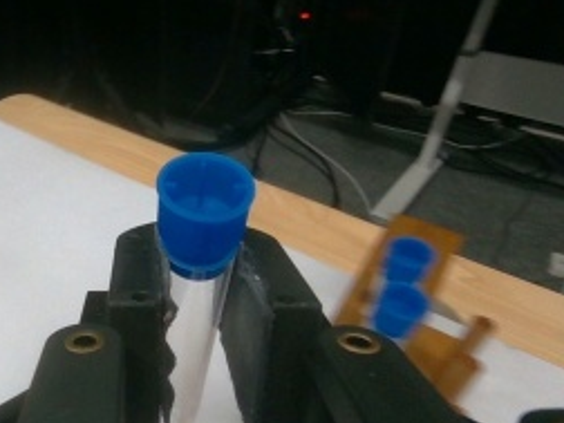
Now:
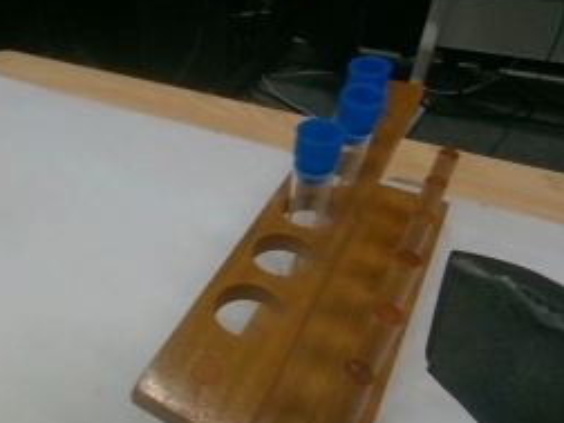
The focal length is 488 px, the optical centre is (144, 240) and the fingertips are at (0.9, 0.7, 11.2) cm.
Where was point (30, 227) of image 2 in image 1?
[34, 320]
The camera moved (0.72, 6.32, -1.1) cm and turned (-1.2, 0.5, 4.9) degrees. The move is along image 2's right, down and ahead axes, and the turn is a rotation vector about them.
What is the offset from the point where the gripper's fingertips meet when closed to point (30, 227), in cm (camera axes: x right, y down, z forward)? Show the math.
Same point in image 1: (34, 320)
Lens distortion: small
Without the rotation = (34, 320) rotated by (1.2, -0.5, -4.9) degrees = (37, 319)
Shift in y = 319 - 227 = 92 px
Pixels from centre = 319 - 240 = 79 px
Depth = (focal length × move down - pixels from centre × move ahead) / shift = (488 × 6.32 - 79 × (-1.1)) / 92 = (3084.16 - (-86.9)) / 92 = 3171.06 / 92 = 34.5 cm
Right of the camera = (x - centre x) × depth / focal length = (30 - 144) × 34.5 / 488 = -8.1 cm
Down from the camera = (y - centre y) × depth / focal length = (227 - 240) × 34.5 / 488 = -0.9 cm
From the fingertips = (right, down, depth) - fingertips = (-8.1, -0.9, 34.5) - (0.9, 0.7, 11.2) = (-9.0, -1.6, 23.3) cm
Between the fingers? no
